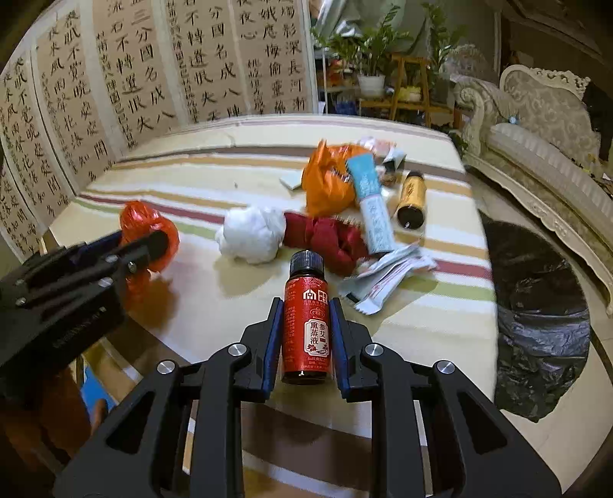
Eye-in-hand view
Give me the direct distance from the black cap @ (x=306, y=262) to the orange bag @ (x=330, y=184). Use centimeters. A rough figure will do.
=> 8 centimeters
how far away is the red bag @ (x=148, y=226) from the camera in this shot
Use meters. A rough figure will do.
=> 0.13 meters
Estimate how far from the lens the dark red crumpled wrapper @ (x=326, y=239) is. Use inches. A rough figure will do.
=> 6 inches
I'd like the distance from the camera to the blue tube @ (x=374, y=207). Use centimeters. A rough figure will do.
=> 17 centimeters
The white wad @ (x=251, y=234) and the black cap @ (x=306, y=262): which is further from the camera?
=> the white wad
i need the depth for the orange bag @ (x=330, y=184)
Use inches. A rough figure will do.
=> 7 inches
